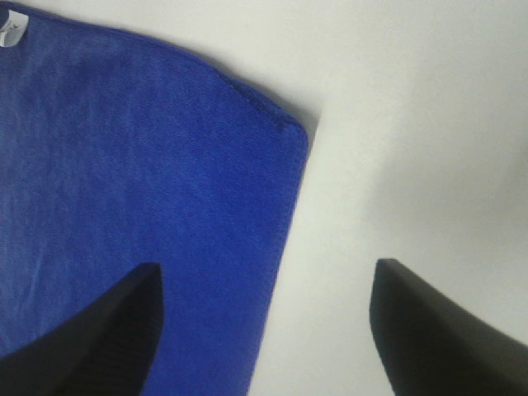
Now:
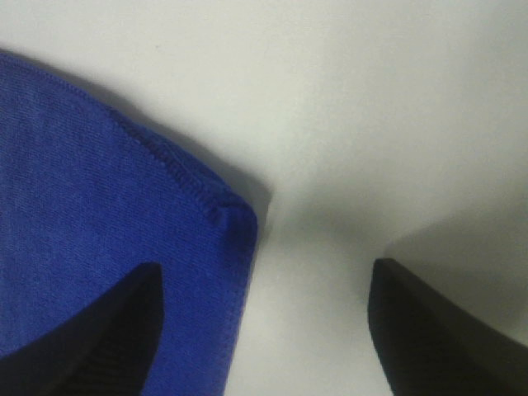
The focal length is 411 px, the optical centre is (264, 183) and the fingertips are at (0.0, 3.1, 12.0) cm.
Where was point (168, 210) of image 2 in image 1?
[247, 138]
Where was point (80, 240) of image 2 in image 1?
[184, 163]
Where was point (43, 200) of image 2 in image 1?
[159, 137]
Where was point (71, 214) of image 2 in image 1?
[178, 145]
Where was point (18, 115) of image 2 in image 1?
[146, 78]
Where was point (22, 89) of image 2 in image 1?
[151, 59]
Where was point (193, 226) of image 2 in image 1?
[263, 147]
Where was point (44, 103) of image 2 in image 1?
[165, 68]
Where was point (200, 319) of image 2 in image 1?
[266, 213]
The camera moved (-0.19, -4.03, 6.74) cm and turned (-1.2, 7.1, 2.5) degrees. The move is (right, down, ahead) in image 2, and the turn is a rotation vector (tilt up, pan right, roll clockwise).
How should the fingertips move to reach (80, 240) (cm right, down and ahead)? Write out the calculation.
Match in image 1: (184, 163)
Lens distortion: small
Corrected for the turn = (184, 163) rotated by (1.2, -7.1, -2.5) degrees = (128, 158)
Disparity in y = 158 - 240 = -82 px
Pixels from centre = 158 - 183 = -25 px
Depth = (focal length · move down - pixels from centre · move ahead) / disparity = (411 · (-4.03) - (-25) · 6.74) / (-82) = (-1656.33 - (-168.5)) / (-82) = -1487.83 / (-82) = 18.1 cm
Right of the camera = (x - centre x) · depth / focal length = (80 - 264) · 18.1 / 411 = -8.1 cm
Down from the camera = (y - centre y) · depth / focal length = (240 - 183) · 18.1 / 411 = 2.5 cm
From the fingertips = (right, down, depth) - fingertips = (-8.1, 2.5, 18.1) - (0.0, 3.1, 12.0) = (-8.1, -0.6, 6.1) cm
If I closed now, would that point be between the fingertips? no
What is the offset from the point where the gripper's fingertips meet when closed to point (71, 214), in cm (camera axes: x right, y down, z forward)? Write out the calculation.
Match in image 1: (178, 145)
Lens distortion: small
Corrected for the turn = (178, 145) rotated by (1.2, -7.1, -2.5) degrees = (121, 140)
Disparity in y = 140 - 214 = -74 px
Pixels from centre = 140 - 183 = -43 px
Depth = (focal length · move down - pixels from centre · move ahead) / disparity = (411 · (-4.03) - (-43) · 6.74) / (-74) = (-1656.33 - (-289.82)) / (-74) = -1366.51 / (-74) = 18.5 cm
Right of the camera = (x - centre x) · depth / focal length = (71 - 264) · 18.5 / 411 = -8.7 cm
Down from the camera = (y - centre y) · depth / focal length = (214 - 183) · 18.5 / 411 = 1.4 cm
From the fingertips = (right, down, depth) - fingertips = (-8.7, 1.4, 18.5) - (0.0, 3.1, 12.0) = (-8.7, -1.7, 6.5) cm
If I closed now, would that point be between the fingertips? no
